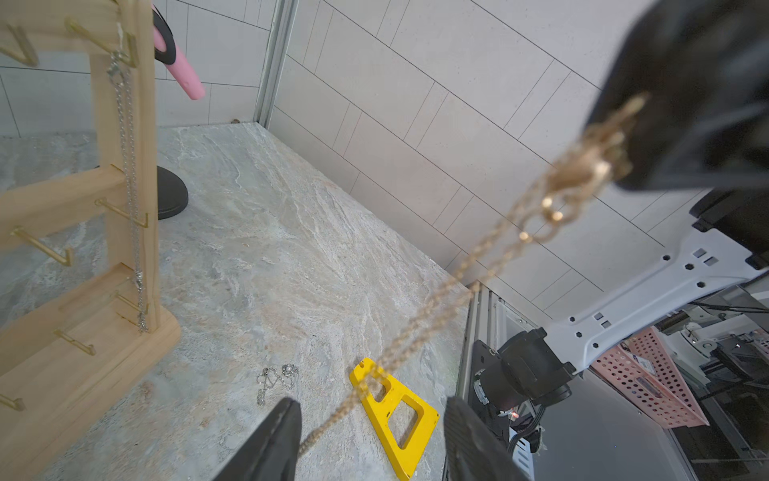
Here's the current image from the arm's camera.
Sideways direction for the pale wooden jewelry display stand at x=70, y=361 to reach alignment with the gripper, in image terms: right.
Best lateral move for the gripper to line up with the gold hook at x=100, y=203: left.
Looking at the image, the gold hook at x=100, y=203 is positioned relative to the pale wooden jewelry display stand at x=70, y=361 in this vertical direction: up.
